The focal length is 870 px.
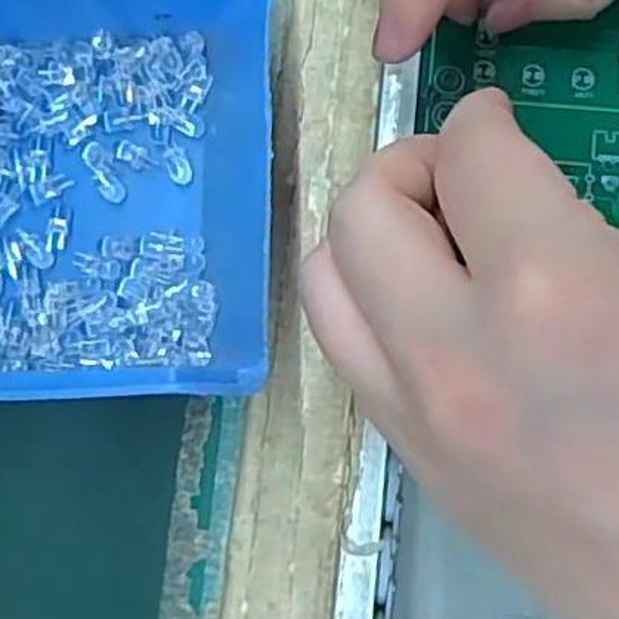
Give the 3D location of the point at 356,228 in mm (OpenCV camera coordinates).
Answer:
(9, -15, 161)

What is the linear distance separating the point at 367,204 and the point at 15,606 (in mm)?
126

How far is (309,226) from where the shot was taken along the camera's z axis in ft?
0.705

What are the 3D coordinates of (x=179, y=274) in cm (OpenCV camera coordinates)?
(-3.1, -0.9, 20.9)

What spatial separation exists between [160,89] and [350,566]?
0.125m

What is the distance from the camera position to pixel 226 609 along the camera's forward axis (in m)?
0.202

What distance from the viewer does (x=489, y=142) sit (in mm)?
153

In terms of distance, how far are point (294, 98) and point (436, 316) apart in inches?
3.93

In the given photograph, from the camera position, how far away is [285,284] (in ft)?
0.698

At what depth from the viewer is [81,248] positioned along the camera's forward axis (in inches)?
8.47

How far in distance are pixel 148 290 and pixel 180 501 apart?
0.050 metres

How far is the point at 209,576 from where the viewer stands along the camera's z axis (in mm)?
202

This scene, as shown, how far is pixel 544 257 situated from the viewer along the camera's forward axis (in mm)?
131

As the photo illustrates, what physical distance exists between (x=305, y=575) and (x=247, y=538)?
0.051ft

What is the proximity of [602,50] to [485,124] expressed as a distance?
8.9 cm

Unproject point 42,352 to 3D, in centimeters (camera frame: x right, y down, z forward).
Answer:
(-6.3, 1.0, 21.0)

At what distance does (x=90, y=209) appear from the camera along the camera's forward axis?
8.56 inches

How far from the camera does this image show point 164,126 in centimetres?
21.8
